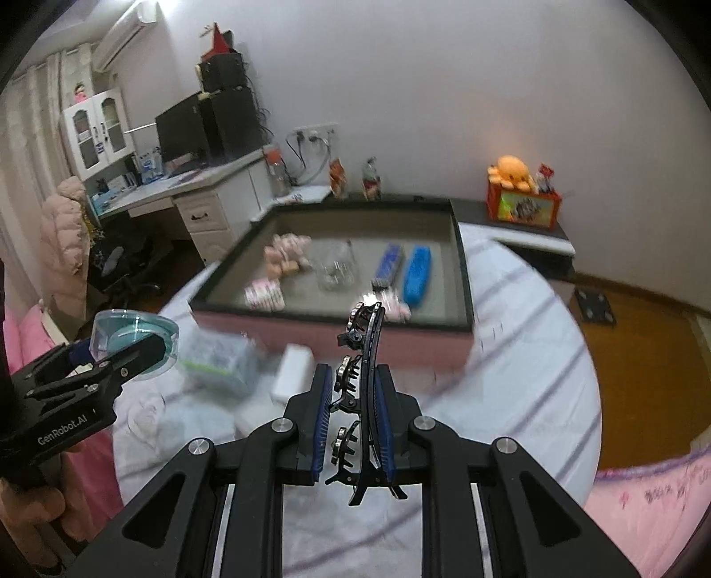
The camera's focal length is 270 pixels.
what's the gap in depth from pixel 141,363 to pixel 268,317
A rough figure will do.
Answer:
11 cm
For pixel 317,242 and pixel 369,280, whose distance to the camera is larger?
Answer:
pixel 317,242
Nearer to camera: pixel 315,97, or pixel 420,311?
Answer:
pixel 420,311
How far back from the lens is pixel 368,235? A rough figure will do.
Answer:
41 cm
